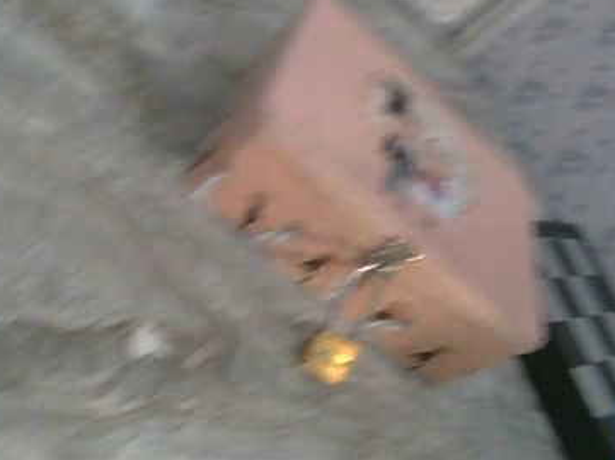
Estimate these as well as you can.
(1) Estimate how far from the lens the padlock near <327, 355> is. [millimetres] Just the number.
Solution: 400
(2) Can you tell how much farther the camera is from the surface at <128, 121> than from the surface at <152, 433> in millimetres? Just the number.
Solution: 85
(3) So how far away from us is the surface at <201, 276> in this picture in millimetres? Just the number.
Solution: 385
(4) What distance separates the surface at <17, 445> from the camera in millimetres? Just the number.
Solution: 275
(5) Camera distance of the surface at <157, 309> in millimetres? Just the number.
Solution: 354
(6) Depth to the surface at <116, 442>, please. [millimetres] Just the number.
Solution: 305
